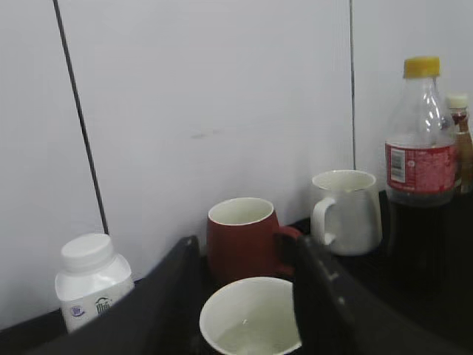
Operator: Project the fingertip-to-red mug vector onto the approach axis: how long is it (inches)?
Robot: Something like 9.3 inches.
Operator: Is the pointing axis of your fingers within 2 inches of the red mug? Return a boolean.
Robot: false
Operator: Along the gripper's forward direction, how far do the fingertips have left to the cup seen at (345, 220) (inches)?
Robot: Approx. 11.9 inches.
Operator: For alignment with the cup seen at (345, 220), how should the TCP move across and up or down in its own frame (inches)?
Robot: The alignment correction needed for the cup seen at (345, 220) in the gripper frame is 5.2 inches to the right and 6.0 inches down.
